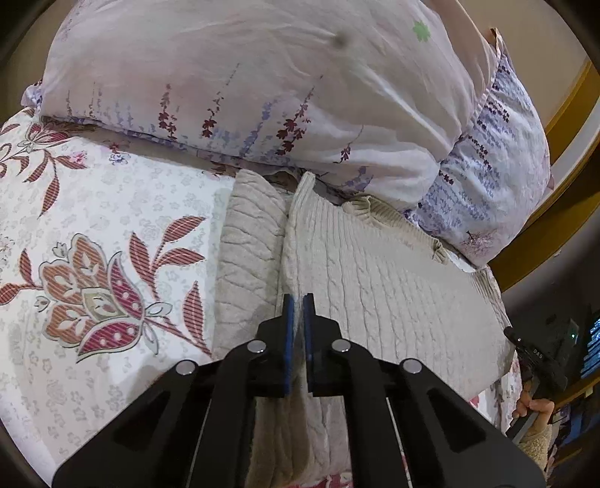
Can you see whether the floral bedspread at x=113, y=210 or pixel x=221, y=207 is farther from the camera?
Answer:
pixel x=221, y=207
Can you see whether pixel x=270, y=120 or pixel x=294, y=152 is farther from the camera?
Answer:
pixel x=294, y=152
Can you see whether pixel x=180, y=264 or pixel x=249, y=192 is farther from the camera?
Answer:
pixel x=249, y=192
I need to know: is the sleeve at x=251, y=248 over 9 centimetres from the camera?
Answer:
Yes.
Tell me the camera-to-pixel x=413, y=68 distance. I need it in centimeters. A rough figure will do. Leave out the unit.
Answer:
13
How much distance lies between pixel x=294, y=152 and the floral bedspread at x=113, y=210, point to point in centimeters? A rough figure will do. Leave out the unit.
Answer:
15
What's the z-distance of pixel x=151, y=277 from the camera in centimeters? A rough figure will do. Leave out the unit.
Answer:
11
